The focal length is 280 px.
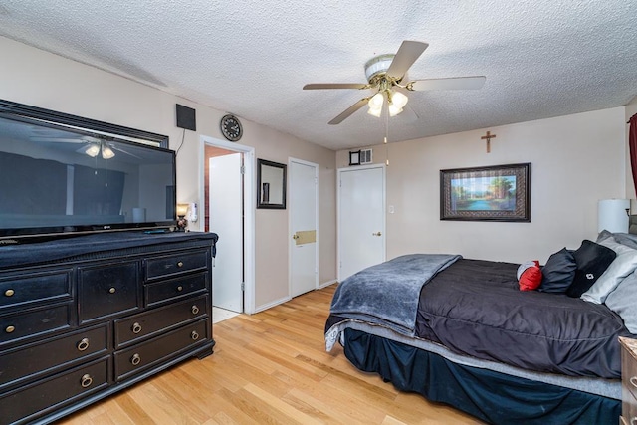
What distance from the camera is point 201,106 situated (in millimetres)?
2895

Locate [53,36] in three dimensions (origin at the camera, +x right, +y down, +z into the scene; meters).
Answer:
(-1.68, -1.12, 1.76)

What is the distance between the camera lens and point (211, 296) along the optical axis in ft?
8.21

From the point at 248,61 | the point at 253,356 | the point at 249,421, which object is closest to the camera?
the point at 249,421

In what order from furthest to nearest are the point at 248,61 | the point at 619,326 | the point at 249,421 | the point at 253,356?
the point at 253,356
the point at 248,61
the point at 249,421
the point at 619,326

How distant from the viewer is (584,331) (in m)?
1.42

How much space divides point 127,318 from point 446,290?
7.35ft

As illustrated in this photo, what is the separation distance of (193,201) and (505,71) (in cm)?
297

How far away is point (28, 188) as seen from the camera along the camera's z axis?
1690 millimetres

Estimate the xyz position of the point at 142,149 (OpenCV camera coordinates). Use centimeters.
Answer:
(-143, -51, 227)

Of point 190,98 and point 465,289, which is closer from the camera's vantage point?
point 465,289

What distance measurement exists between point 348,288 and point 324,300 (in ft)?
6.29

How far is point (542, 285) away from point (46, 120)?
3.61m

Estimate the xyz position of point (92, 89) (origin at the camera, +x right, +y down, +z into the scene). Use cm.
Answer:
(-174, -95, 214)

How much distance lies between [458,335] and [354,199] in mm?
3235

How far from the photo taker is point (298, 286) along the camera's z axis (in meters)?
4.18

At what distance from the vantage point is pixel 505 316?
1.62 meters

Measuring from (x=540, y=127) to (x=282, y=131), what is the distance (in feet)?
10.5

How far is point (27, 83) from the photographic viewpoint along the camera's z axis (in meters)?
1.85

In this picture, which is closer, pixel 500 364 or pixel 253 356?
pixel 500 364

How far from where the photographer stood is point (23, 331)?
151cm

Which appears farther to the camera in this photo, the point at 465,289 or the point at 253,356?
the point at 253,356

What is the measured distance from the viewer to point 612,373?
1341 millimetres
